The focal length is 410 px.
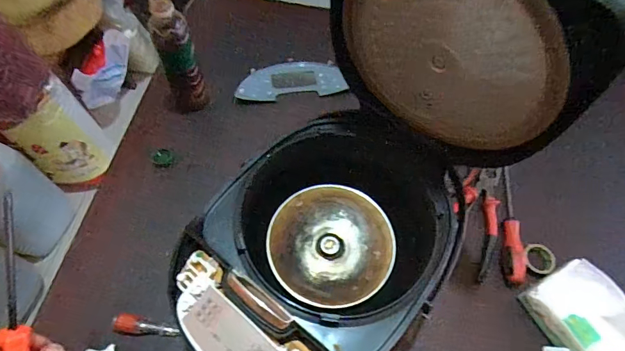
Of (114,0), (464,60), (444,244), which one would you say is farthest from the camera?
(114,0)

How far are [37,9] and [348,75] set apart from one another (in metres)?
1.143

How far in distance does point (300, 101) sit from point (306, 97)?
0.014 meters

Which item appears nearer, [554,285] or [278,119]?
[554,285]

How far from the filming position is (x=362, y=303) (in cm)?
52.1

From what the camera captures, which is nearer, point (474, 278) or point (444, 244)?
point (444, 244)

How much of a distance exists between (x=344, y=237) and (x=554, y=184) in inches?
22.09

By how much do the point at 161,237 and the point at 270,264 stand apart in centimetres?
22.4

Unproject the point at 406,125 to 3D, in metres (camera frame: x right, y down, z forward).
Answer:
(0.119, -0.063, 0.514)

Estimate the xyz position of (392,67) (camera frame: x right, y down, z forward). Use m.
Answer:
(0.092, -0.123, 0.466)

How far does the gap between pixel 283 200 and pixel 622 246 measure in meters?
0.653

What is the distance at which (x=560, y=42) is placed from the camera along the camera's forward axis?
31.9 centimetres

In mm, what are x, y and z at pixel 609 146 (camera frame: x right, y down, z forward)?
(587, -56, 804)

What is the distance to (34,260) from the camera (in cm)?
129.4

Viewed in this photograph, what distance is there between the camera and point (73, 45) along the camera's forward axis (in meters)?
1.307

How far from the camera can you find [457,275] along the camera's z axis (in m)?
0.608

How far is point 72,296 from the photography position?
0.584 m

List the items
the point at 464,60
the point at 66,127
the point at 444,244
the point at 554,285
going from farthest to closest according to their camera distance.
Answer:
the point at 66,127, the point at 554,285, the point at 444,244, the point at 464,60

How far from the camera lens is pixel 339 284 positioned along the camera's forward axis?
1.815ft

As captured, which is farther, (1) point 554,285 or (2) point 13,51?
(2) point 13,51

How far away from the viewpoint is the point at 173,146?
0.701 meters

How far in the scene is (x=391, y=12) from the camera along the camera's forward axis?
1.359 feet

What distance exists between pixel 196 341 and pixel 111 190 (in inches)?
14.36
